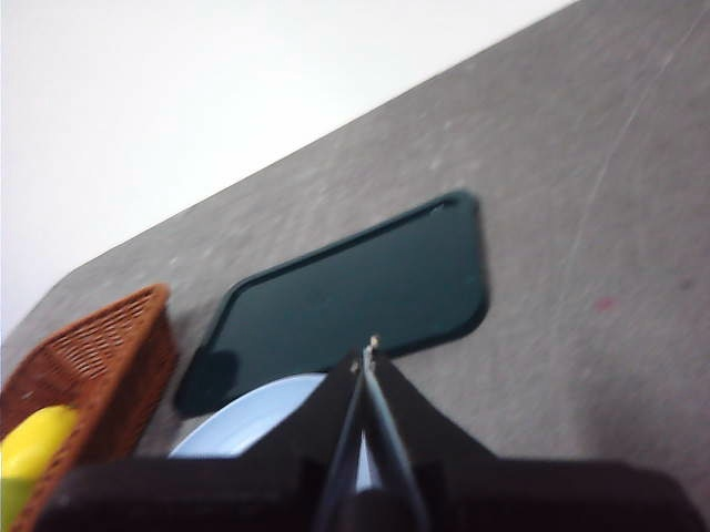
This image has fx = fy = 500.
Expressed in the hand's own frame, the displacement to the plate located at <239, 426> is 7.5 centimetres to the left, 12.5 centimetres down and 13.9 centimetres forward.
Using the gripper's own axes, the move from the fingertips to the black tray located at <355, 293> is 0.7 centimetres to the left, 8.8 centimetres down and 24.8 centimetres forward.
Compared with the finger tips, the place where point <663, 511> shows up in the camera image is lower.
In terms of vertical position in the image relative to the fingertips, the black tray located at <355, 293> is further up.
